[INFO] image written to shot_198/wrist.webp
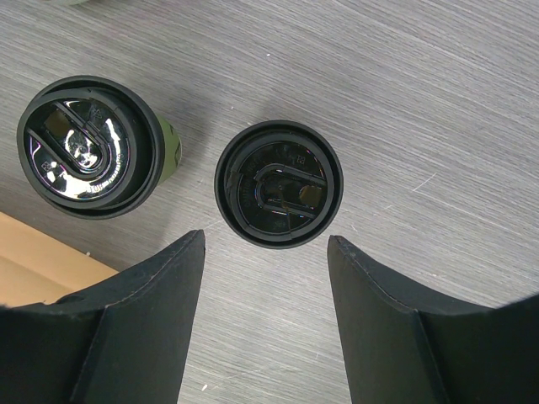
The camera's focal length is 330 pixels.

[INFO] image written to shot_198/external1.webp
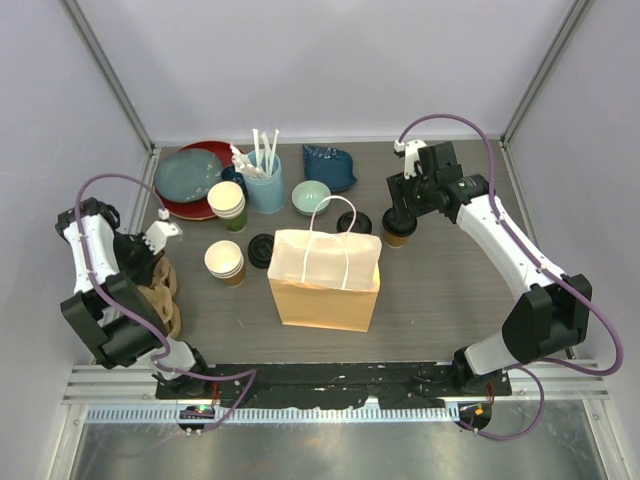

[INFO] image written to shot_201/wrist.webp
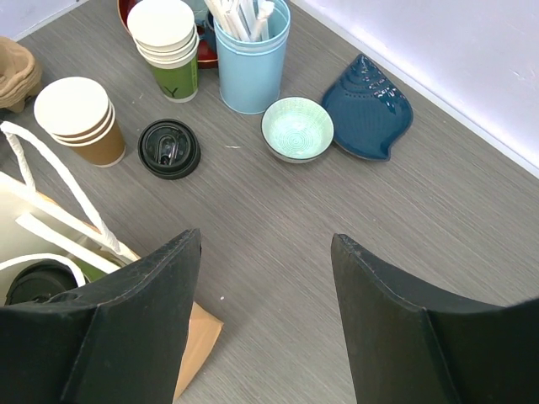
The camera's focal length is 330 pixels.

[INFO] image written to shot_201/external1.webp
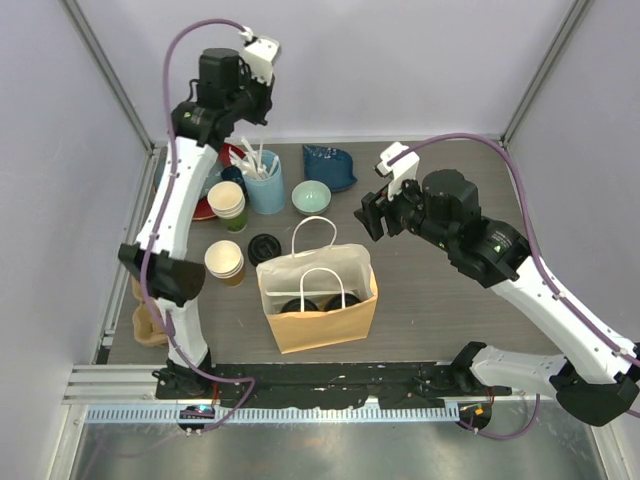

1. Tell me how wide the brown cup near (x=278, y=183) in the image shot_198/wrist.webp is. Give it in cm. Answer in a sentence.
I'd put it at 8.6 cm.
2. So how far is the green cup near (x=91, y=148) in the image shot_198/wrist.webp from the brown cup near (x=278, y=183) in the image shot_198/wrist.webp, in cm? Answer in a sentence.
It comes to 11.5 cm.
